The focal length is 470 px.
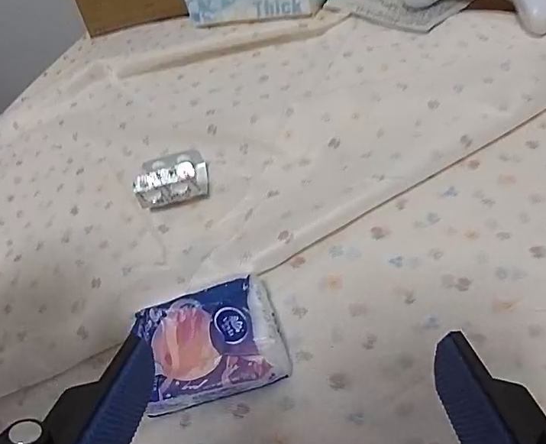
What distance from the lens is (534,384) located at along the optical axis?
7.07 inches

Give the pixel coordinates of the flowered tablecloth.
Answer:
(521, 226)

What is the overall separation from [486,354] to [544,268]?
0.06 meters

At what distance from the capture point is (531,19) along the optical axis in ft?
1.12

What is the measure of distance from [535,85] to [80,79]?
41.4 cm

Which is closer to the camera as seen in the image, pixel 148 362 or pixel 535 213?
pixel 148 362

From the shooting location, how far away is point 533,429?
7.1 cm

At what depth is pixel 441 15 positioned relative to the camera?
0.40 metres

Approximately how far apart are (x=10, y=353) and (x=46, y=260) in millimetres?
72

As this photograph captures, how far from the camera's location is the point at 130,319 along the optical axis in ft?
0.81

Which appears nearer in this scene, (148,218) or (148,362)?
(148,362)

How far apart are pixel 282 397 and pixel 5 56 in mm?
1650

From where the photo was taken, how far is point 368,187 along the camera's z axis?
0.857ft

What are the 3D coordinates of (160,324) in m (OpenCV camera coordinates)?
(-0.056, 0.051, 0.225)

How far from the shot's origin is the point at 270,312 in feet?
0.75

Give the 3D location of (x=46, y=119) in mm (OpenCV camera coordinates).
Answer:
(-231, -103, 429)

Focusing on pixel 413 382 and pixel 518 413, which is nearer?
pixel 518 413

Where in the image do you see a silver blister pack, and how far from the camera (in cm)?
(173, 180), 28.5 cm

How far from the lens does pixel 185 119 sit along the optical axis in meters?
0.36
